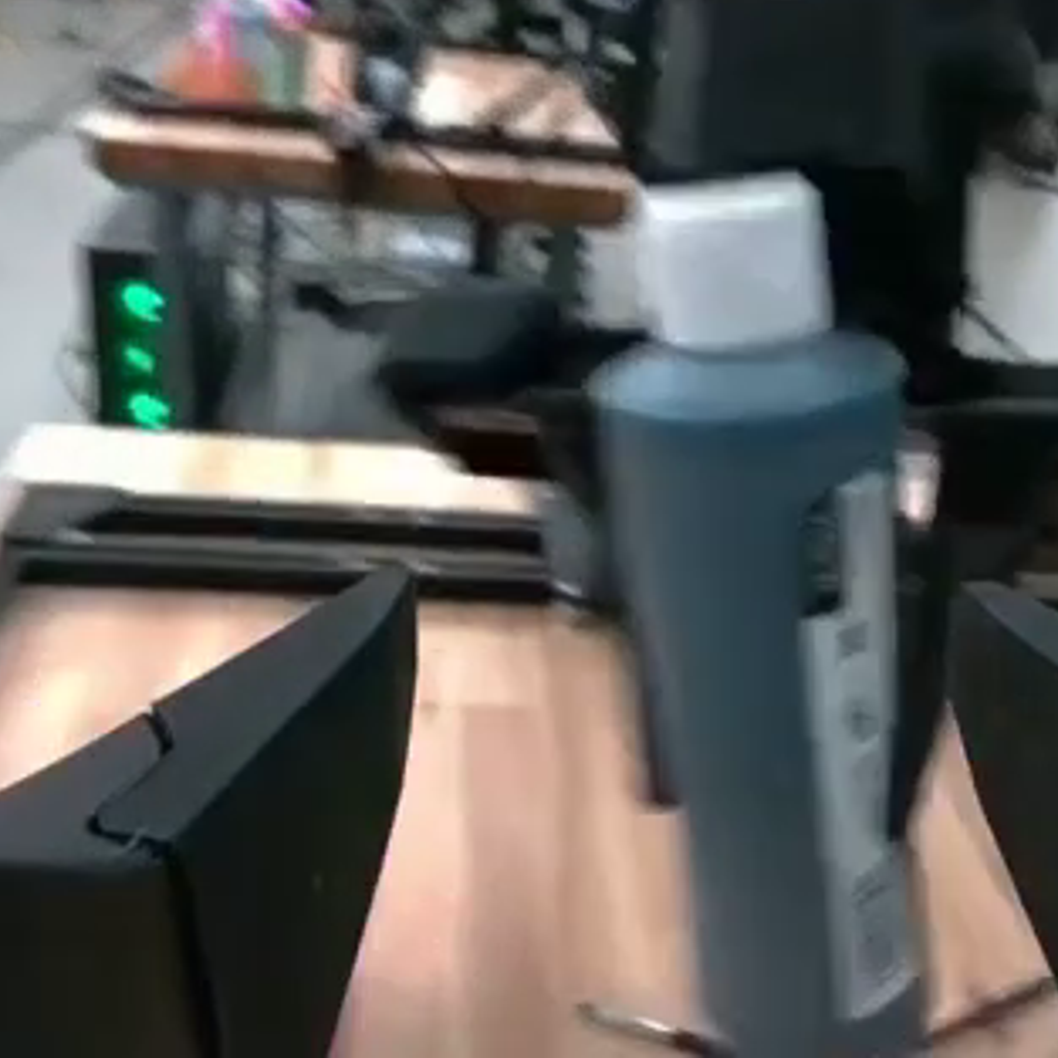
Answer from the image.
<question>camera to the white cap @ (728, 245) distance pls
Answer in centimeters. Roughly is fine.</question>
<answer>17</answer>
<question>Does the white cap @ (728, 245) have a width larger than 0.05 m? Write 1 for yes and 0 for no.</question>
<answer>0</answer>
